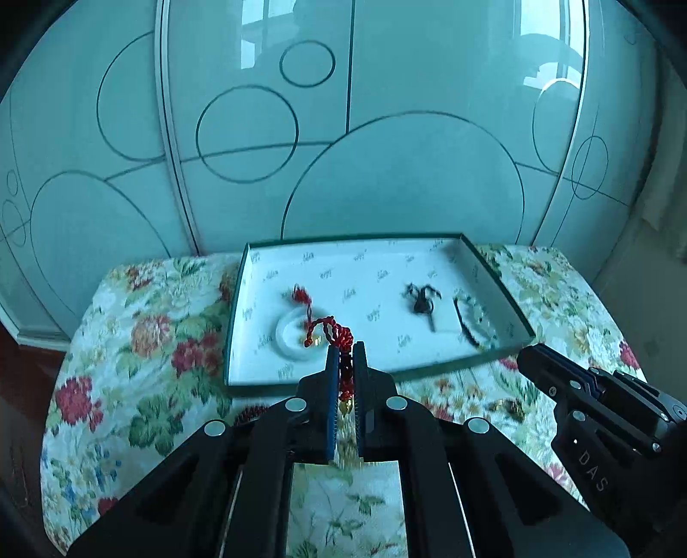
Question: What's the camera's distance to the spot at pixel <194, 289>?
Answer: 322mm

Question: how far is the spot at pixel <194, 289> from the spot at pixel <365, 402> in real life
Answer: 327mm

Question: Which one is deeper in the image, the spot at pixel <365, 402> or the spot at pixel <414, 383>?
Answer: the spot at pixel <414, 383>

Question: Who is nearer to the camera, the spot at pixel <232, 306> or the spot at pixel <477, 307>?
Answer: the spot at pixel <232, 306>

